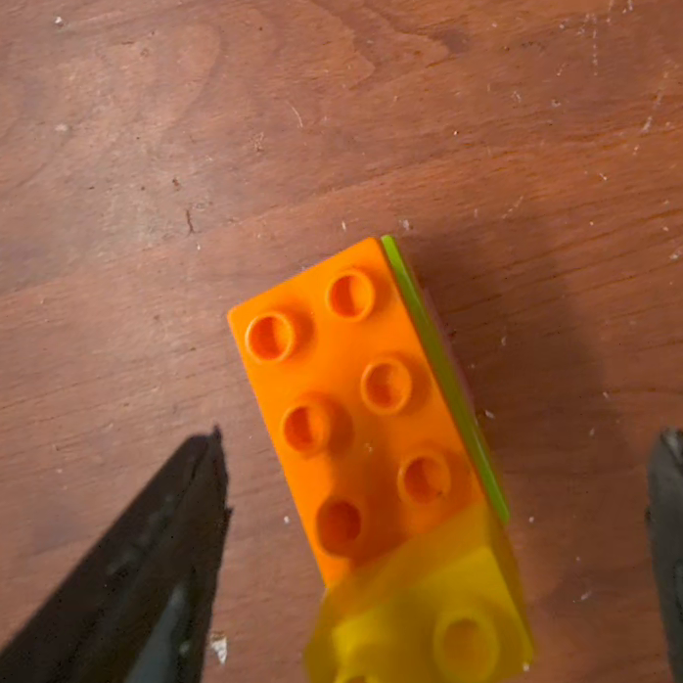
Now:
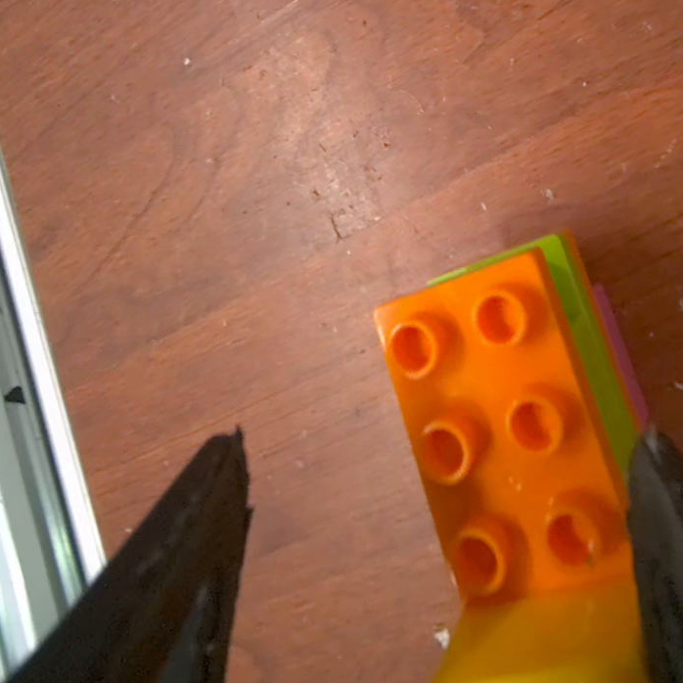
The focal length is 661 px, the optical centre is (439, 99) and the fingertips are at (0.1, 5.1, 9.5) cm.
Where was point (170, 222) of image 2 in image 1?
out of view
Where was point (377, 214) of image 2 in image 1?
[235, 215]
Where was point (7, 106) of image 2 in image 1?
out of view
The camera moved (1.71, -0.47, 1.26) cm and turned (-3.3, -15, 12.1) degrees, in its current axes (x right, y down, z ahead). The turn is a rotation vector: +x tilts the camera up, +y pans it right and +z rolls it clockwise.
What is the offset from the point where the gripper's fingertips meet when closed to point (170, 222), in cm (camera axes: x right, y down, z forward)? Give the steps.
Same point in image 1: out of view, so can't triangulate
Depth: about 21.4 cm
Right of the camera: about -8.7 cm
Down from the camera: about 3.7 cm
From the fingertips = (right, down, depth) - fingertips = (-8.7, 3.7, 21.4) - (0.1, 5.1, 9.5) = (-8.8, -1.4, 11.9) cm
Would closing now pinch that exact spot? no
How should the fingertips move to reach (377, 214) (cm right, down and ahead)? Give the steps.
Same point in image 1: (235, 215)
Lens distortion: small
Corrected for the turn = (235, 215) rotated by (3.3, 15, -12.1) degrees = (437, 193)
Shift in x = 437 - 377 = 60 px
Pixels from centre = 437 - 439 = -2 px
Depth = (focal length * move right - pixels from centre * move ahead) / shift = (661 * 1.71 - (-2) * 1.26) / 60 = (1130.31 - (-2.52)) / 60 = 1132.83 / 60 = 18.9 cm
Right of the camera: about -1.8 cm
Down from the camera: about 3.1 cm
From the fingertips = (right, down, depth) - fingertips = (-1.8, 3.1, 18.9) - (0.1, 5.1, 9.5) = (-1.9, -2.0, 9.4) cm
Would closing now pinch that exact spot? no
